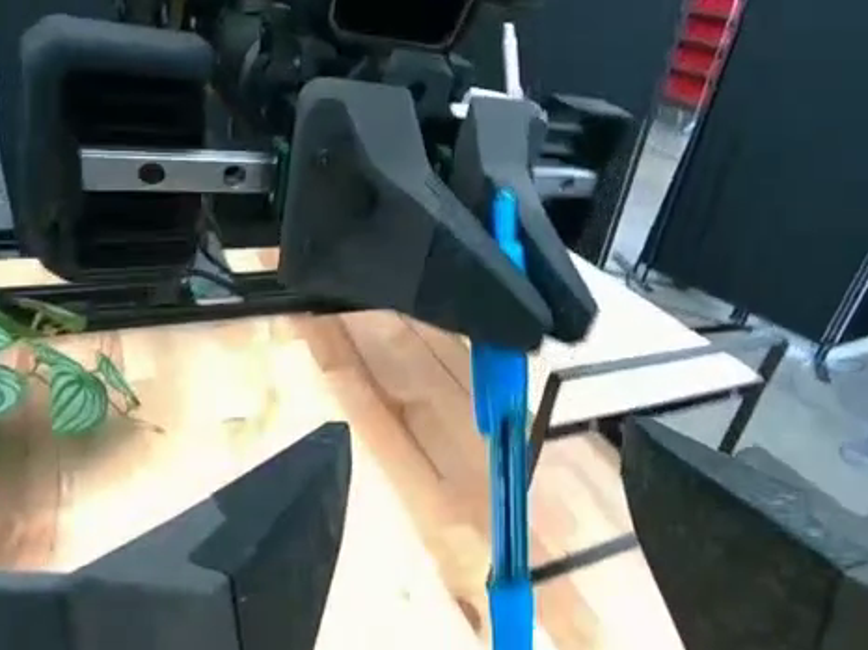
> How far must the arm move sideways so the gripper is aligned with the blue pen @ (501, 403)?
Right 6 mm.
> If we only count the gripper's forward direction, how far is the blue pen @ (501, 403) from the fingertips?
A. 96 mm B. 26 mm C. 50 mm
B
